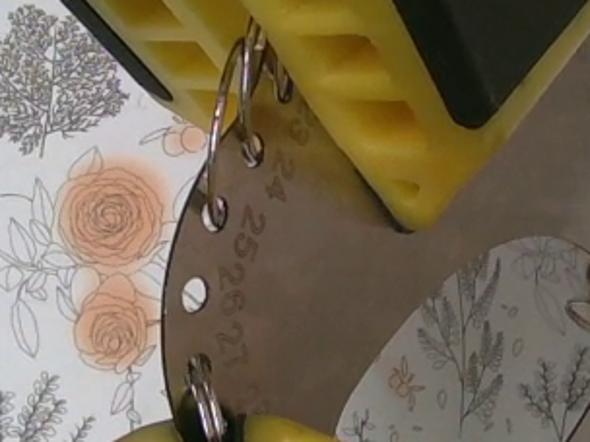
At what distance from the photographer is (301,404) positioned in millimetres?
104

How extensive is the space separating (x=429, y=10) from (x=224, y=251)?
0.038m

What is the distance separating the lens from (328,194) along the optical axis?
105 millimetres

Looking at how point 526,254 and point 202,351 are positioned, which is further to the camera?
point 526,254

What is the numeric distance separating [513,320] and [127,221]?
6.03 inches

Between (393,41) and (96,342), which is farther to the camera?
(96,342)

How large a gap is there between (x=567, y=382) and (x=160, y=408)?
15.6 centimetres

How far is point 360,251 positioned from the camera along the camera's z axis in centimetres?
11.1

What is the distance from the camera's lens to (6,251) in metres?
0.266

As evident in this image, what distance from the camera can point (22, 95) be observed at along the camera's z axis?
27.6 centimetres

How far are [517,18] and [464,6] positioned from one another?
0.039 feet

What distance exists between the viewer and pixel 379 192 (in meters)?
0.110

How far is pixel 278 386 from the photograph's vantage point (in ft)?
0.331

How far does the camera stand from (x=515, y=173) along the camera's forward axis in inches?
5.70

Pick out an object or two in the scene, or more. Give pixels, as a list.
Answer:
- keyring [202, 421]

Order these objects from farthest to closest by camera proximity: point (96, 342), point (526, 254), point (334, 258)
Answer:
point (526, 254) > point (96, 342) > point (334, 258)

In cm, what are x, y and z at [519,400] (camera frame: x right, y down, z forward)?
(8.3, 6.7, 30.1)

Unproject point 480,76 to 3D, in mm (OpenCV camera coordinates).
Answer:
(19, -15, 78)
